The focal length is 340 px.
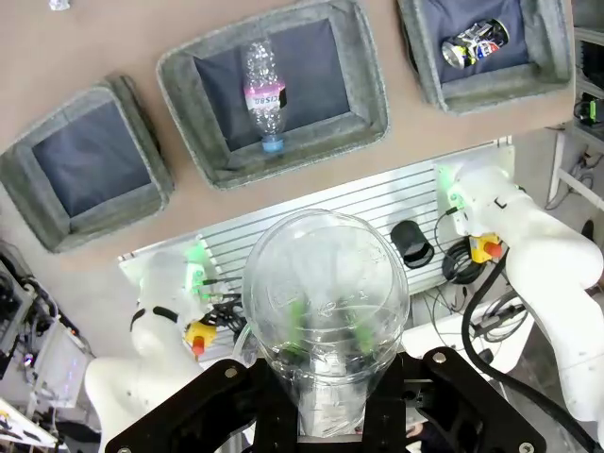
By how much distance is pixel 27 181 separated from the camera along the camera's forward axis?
479mm

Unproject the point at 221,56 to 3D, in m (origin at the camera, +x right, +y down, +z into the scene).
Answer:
(-0.122, -0.256, 0.446)

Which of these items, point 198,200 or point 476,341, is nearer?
point 198,200

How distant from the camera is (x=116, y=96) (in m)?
0.385

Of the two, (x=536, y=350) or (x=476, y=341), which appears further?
(x=536, y=350)

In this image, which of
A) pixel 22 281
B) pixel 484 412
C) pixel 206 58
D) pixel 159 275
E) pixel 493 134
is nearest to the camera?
pixel 484 412

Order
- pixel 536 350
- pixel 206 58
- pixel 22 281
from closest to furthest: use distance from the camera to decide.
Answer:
1. pixel 206 58
2. pixel 22 281
3. pixel 536 350

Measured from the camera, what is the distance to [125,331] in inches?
79.24

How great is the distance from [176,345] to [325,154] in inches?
17.89

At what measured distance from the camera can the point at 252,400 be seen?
0.102 metres

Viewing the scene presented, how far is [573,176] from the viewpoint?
1.700 metres

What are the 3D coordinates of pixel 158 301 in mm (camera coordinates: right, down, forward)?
(-317, 151, 685)

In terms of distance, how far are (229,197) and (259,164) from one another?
96mm

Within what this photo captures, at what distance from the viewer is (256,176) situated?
1.628ft

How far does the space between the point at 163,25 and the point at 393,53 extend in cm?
35.5

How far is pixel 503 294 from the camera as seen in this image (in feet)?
3.040

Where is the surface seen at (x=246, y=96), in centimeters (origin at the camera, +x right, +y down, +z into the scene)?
(-8.2, -19.0, 45.3)

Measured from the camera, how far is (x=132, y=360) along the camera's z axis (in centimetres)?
55.9

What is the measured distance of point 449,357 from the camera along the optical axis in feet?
0.341

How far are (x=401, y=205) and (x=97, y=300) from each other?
74.88 inches

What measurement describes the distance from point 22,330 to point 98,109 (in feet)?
6.825

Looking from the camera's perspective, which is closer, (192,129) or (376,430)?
(376,430)

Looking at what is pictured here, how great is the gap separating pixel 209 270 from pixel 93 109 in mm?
491
